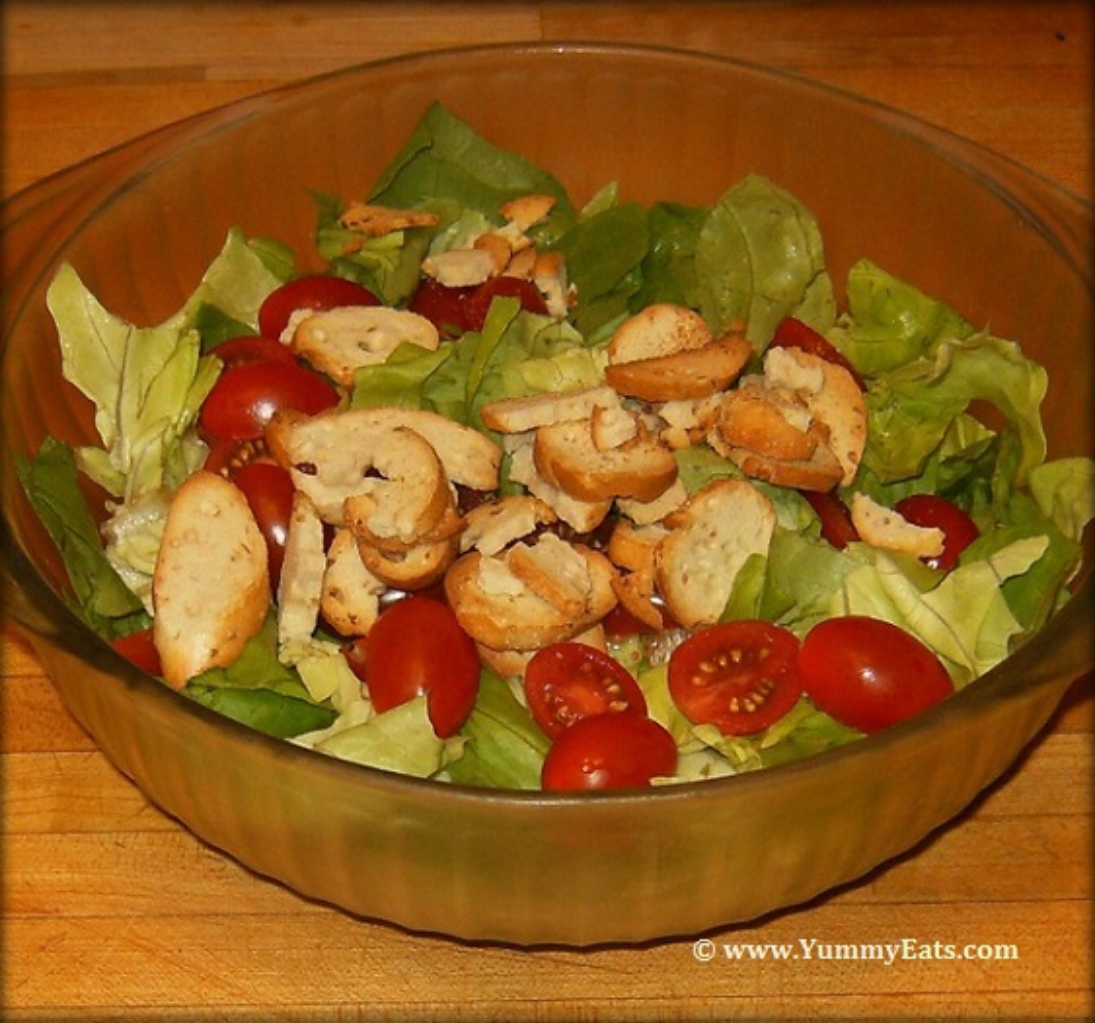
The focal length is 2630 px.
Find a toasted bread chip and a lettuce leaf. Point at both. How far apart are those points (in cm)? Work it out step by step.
Toasted bread chip: pixel (359, 445), depth ≈ 54.8 cm
Lettuce leaf: pixel (133, 390), depth ≈ 58.4 cm
Difference across the image ≈ 5.4 cm
Depth difference = 58.4 - 54.8 = 3.6 cm
Straight-line distance = √(difference across the image² + depth difference²) = √(5.4² + 3.6²) = 6.5 cm
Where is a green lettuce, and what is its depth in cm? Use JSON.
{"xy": [460, 170], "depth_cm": 63.7}
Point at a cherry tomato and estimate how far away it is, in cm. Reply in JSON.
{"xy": [869, 673], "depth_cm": 50.9}
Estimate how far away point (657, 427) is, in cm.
56.8
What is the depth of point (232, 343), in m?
0.596
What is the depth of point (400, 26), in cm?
75.9
